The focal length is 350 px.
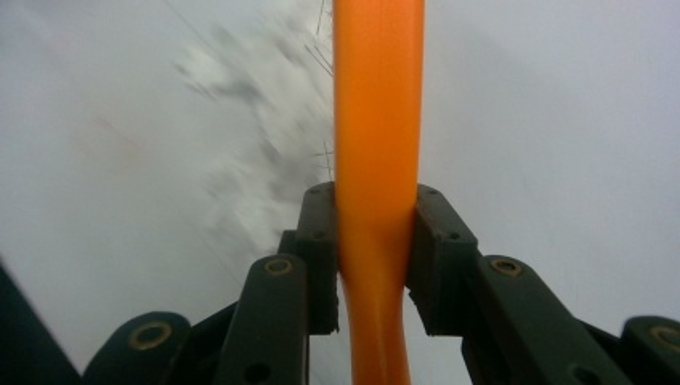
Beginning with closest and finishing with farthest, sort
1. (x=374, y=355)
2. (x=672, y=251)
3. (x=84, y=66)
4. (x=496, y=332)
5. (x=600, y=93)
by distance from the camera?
(x=496, y=332)
(x=374, y=355)
(x=672, y=251)
(x=600, y=93)
(x=84, y=66)

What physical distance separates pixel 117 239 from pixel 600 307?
0.306 meters

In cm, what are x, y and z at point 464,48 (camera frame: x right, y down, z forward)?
(8.9, -10.2, 24.7)

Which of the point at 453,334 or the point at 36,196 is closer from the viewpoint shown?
the point at 453,334

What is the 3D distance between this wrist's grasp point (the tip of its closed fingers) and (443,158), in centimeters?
13.6

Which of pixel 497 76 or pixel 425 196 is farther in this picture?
pixel 497 76

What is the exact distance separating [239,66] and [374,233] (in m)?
0.208

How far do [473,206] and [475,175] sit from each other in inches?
0.80

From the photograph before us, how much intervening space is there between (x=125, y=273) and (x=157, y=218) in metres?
0.039

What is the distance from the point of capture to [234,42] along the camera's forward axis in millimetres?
256

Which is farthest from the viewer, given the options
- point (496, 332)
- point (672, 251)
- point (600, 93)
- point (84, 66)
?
point (84, 66)

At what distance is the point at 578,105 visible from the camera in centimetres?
23.5

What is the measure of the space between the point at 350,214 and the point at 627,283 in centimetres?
21.6

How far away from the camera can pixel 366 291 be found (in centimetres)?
9.2

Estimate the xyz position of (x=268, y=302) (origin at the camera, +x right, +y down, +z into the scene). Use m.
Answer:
(-0.012, 0.019, 0.061)

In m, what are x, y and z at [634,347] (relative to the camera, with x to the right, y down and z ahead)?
(0.048, 0.025, 0.056)

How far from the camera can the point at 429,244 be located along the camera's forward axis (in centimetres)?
8.0

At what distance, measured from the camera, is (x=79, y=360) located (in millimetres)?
214

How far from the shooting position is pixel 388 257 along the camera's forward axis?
0.296 feet

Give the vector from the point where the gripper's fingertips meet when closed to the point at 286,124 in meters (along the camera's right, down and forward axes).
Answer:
(-0.045, -0.053, 0.126)

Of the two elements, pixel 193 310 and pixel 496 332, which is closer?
pixel 496 332

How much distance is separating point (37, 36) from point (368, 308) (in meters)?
0.330

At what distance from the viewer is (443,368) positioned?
20.4 centimetres

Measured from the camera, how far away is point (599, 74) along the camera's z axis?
0.239m

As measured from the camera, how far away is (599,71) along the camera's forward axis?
24.0 cm

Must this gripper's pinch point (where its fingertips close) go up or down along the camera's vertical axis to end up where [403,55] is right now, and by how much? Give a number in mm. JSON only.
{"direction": "up", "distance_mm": 38}

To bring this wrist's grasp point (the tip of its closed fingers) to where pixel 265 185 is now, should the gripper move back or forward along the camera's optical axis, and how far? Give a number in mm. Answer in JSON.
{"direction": "forward", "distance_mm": 118}
